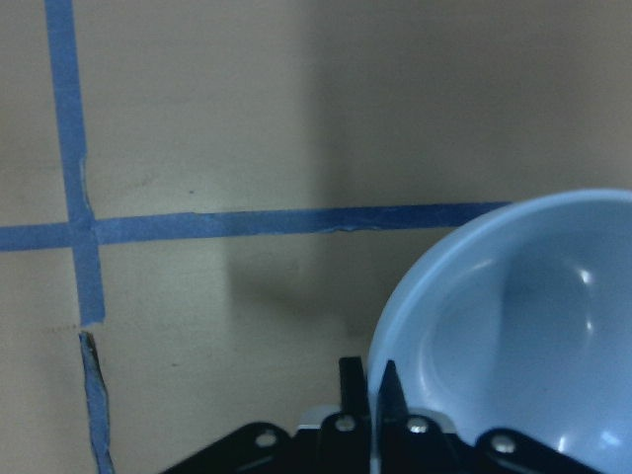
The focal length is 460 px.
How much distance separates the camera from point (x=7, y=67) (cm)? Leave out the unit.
17.5
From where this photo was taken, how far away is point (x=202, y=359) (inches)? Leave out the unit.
7.7
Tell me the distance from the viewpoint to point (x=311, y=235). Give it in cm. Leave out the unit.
19.2
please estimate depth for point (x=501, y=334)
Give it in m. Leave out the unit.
0.194
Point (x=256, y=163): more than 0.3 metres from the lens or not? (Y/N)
N.
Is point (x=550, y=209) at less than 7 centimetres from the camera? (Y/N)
N.
